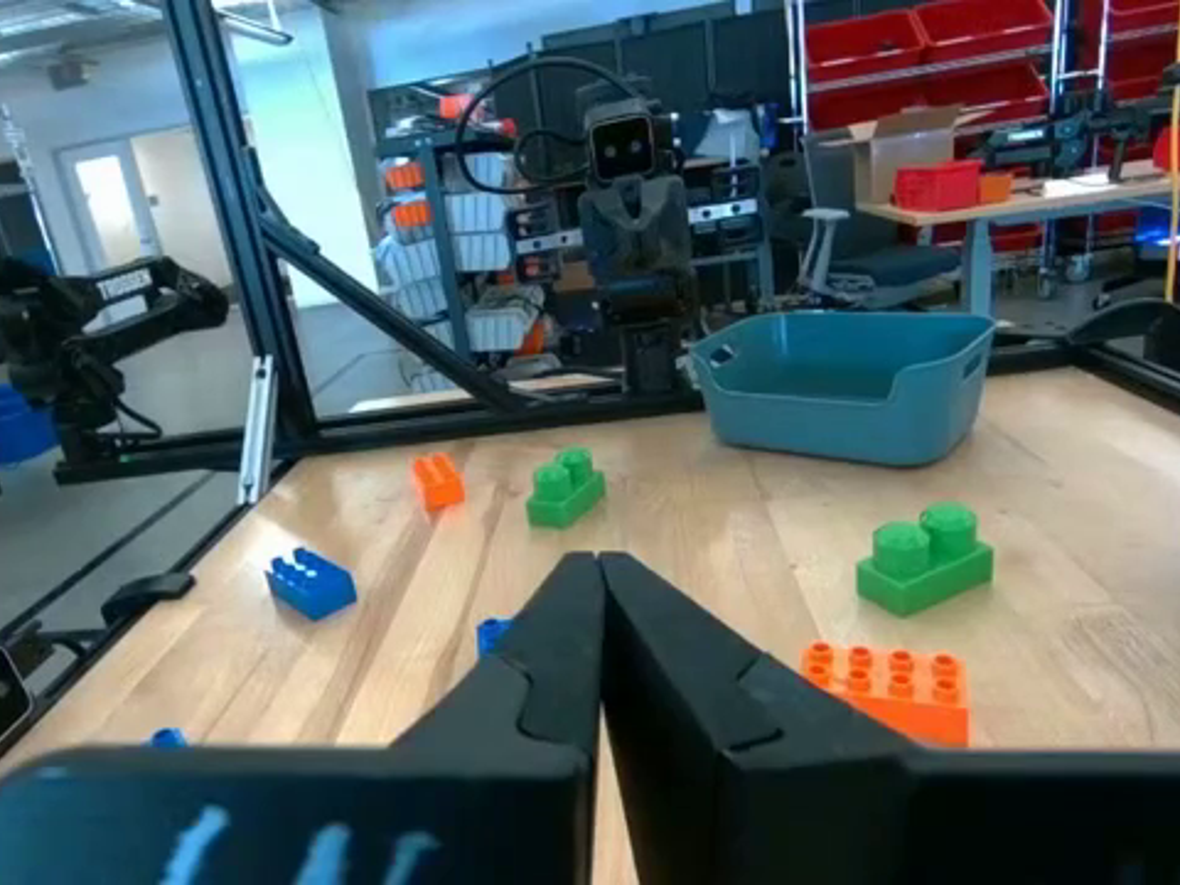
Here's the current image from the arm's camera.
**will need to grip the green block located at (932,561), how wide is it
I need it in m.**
0.042 m

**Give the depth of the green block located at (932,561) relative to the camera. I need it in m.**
0.396 m

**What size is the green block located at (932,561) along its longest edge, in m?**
0.061 m

